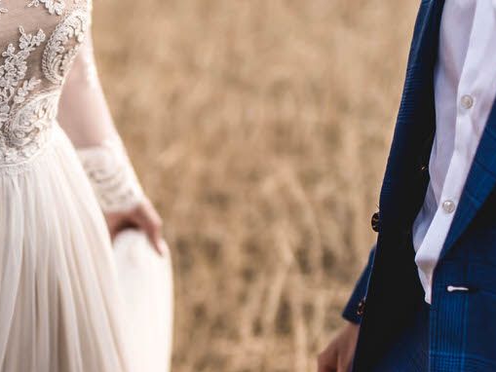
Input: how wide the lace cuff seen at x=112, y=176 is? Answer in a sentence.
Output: A gripper closing on the lace cuff seen at x=112, y=176 needs an opening of about 0.06 m.
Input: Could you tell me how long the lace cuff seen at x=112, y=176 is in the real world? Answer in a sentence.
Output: In the real world, the longest dimension of the lace cuff seen at x=112, y=176 is about 0.10 m.
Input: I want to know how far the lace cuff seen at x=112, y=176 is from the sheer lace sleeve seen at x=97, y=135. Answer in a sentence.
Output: The segment joining the lace cuff seen at x=112, y=176 and the sheer lace sleeve seen at x=97, y=135 has a length of 0.06 m.
